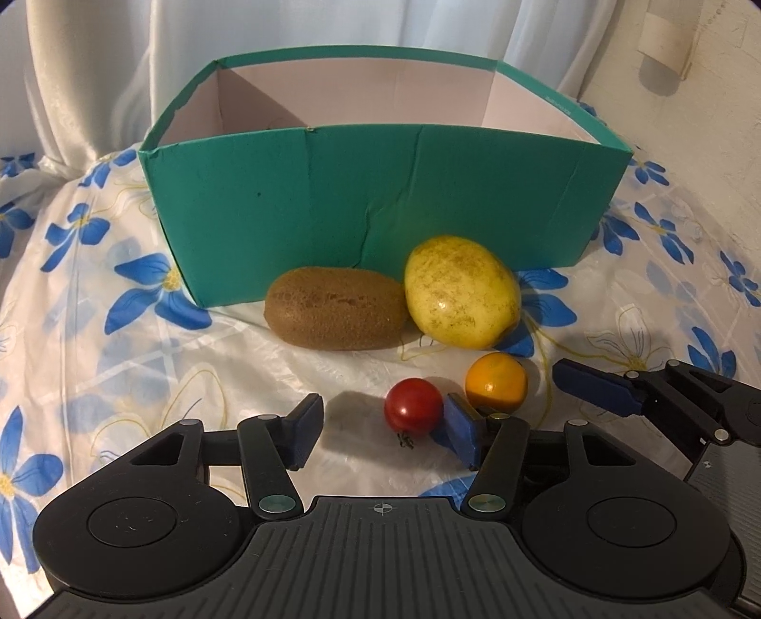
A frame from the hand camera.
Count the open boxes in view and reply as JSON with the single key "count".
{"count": 1}
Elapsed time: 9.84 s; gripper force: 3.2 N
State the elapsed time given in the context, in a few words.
9.84 s
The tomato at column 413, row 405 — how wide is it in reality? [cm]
2.8
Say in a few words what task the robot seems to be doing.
Picking up small round produce
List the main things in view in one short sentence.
There is an open green box, a brown oval fruit, a yellow fruit, a small red ball-shaped item, a small orange one, a flowered cloth and black gripper parts.
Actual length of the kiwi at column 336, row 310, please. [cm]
7.3
